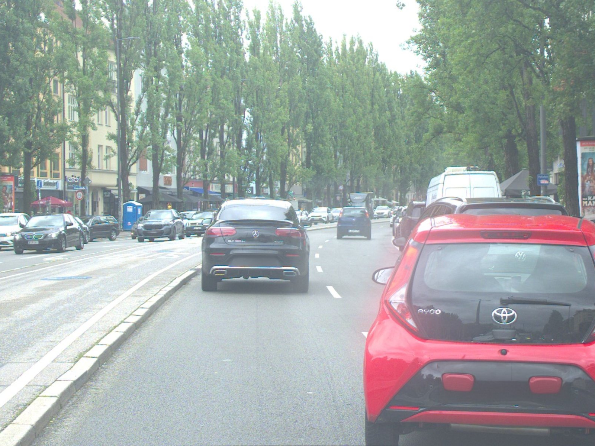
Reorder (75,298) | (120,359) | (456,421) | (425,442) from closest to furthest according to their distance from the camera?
(456,421) → (425,442) → (120,359) → (75,298)

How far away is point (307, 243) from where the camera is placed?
21071 mm

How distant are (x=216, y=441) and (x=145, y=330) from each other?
6.77 m

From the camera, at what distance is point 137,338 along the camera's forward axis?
14.1 meters

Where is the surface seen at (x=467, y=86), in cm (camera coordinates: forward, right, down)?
(5084, 678, -540)

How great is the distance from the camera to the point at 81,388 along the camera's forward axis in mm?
9925

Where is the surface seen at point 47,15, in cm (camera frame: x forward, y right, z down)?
(7778, -1533, -1259)

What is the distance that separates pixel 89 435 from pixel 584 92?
77.5 ft

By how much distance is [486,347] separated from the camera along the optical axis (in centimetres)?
703

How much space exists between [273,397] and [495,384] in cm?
334

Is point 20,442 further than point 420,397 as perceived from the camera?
Yes

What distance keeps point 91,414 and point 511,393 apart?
352 centimetres

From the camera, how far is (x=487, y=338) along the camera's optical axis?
6.96 metres

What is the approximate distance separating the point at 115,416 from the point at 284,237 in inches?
478

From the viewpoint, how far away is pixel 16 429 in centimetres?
807

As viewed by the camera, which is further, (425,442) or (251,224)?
(251,224)

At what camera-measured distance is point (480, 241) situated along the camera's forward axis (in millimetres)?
7237

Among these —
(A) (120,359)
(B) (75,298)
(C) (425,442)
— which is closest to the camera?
(C) (425,442)

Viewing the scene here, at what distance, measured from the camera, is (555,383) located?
6.94 metres

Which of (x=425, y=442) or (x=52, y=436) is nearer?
(x=425, y=442)

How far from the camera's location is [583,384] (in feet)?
22.5

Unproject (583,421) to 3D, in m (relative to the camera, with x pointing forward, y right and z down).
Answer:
(6.85, 1.53, 1.06)

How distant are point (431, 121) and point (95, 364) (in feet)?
218
